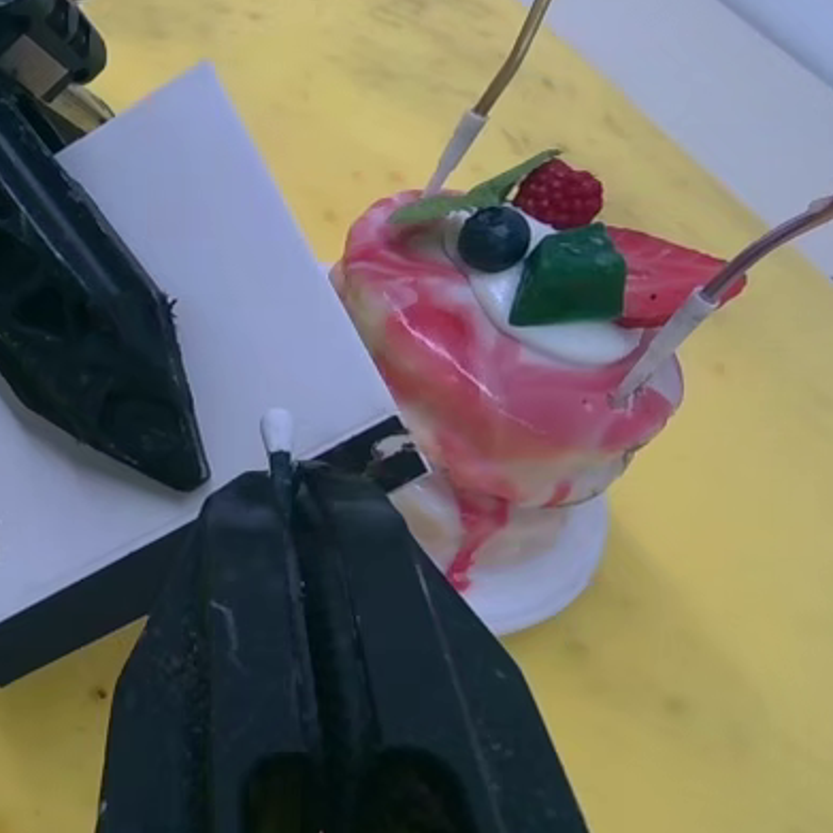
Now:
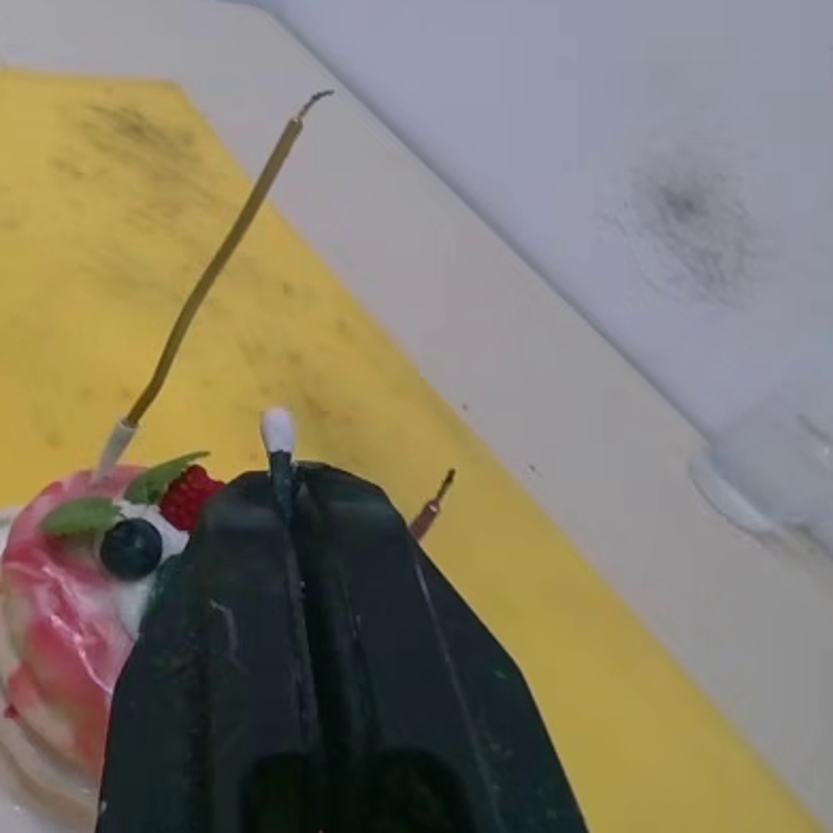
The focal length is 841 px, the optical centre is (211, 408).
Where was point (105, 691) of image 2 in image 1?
[478, 387]
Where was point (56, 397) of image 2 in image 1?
[326, 175]
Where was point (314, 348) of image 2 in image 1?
[582, 141]
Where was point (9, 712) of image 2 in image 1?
hidden
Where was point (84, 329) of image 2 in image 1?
[343, 114]
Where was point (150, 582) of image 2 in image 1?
[516, 273]
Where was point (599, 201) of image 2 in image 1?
out of view
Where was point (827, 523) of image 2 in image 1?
out of view
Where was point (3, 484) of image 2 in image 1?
hidden
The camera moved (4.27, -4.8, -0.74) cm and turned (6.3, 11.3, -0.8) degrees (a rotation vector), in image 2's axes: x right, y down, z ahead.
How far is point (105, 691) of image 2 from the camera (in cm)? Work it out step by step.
Same point in image 1: (478, 387)
Lens distortion: small
Corrected for the turn = (478, 387) rotated by (-6.3, -11.3, 0.8) degrees = (304, 481)
Disparity in y = 481 − 691 = -210 px
Pixels from centre = 481 − 408 = 73 px
Depth = (focal length × move down − pixels from centre × move ahead) ÷ disparity = (841 × (-4.8) − 73 × (-0.74)) ÷ (-210) = (-4036.8 − (-54.02)) ÷ (-210) = -3982.78 ÷ (-210) = 19.0 cm
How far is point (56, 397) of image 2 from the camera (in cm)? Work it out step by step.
Same point in image 1: (326, 175)
Lens distortion: small
Corrected for the turn = (326, 175) rotated by (-6.3, -11.3, 0.8) degrees = (161, 274)
Disparity in y = 274 − 397 = -123 px
Pixels from centre = 274 − 408 = -134 px
Depth = (focal length × move down − pixels from centre × move ahead) ÷ disparity = (841 × (-4.8) − (-134) × (-0.74)) ÷ (-123) = (-4036.8 − 99.16) ÷ (-123) = -4135.96 ÷ (-123) = 33.6 cm
